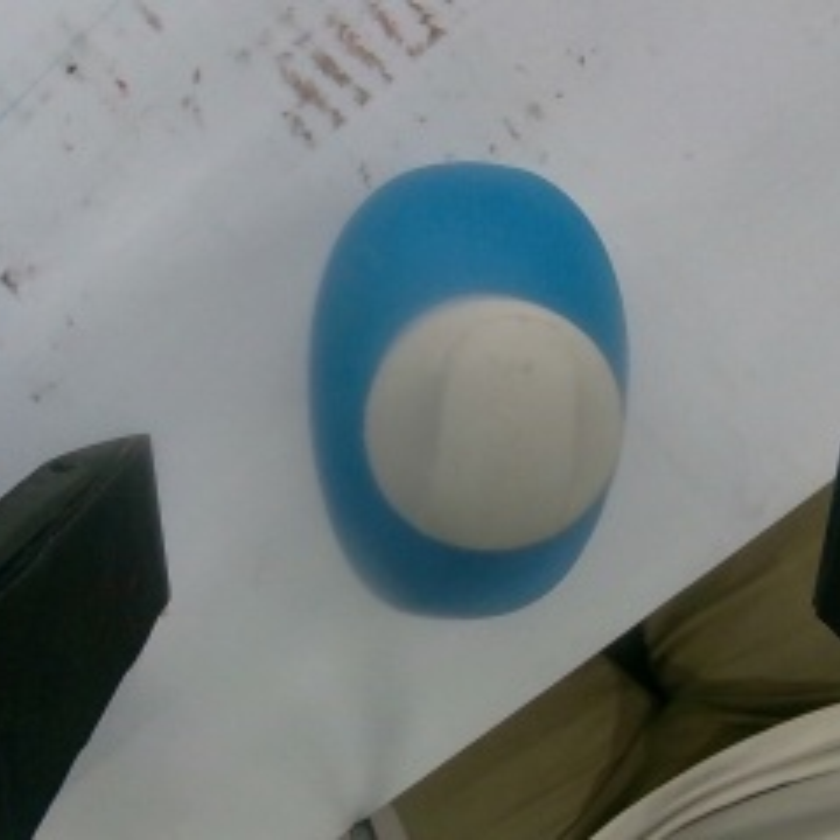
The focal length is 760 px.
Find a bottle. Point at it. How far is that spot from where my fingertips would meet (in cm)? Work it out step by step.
Where the fingertips would meet: pixel (478, 472), depth ≈ 11.4 cm
Bottle: pixel (467, 397), depth ≈ 8.6 cm
Ahead = object depth - fingertip depth = 8.6 - 11.4 = -2.8 cm
Right of the fingertips ≈ -0.4 cm
Down from the fingertips ≈ -1.0 cm
Total distance = sqrt(ahead^2 + right^2 + down^2) = sqrt((-2.8)^2 + (-0.4)^2 + (-1.0)^2) = 3.0 cm
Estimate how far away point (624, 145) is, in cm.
27.8
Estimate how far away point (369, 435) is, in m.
0.098
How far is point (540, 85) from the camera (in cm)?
27.1
